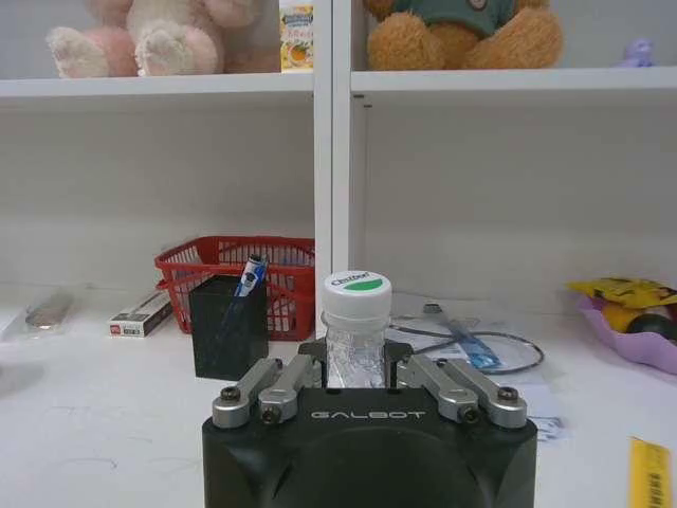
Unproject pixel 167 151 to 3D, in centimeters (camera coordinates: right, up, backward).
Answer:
(-28.6, 18.3, -71.3)

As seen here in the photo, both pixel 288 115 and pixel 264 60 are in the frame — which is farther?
pixel 288 115

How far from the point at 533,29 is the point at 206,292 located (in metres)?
0.46

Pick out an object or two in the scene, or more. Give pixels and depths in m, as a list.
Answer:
- blue pen (251,274): 0.472 m
- black cup (229,327): 0.479 m

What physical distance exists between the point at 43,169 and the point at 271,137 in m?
0.44

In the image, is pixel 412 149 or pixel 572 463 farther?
pixel 412 149

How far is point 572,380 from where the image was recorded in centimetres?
49.7

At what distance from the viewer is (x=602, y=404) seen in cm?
45.2

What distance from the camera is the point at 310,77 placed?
1.388 ft

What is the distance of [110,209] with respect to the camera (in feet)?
2.48

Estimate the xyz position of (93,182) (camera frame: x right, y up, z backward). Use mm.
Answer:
(-437, 137, -749)

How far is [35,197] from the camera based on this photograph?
30.49 inches

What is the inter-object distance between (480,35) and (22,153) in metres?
0.80

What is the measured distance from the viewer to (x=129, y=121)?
70.9cm

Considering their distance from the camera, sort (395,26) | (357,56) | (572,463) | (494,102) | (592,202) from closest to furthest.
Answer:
(572,463) < (395,26) < (357,56) < (494,102) < (592,202)

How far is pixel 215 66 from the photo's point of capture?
51.4 centimetres

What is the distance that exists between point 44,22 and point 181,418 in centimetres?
69.1

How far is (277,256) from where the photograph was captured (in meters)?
0.72
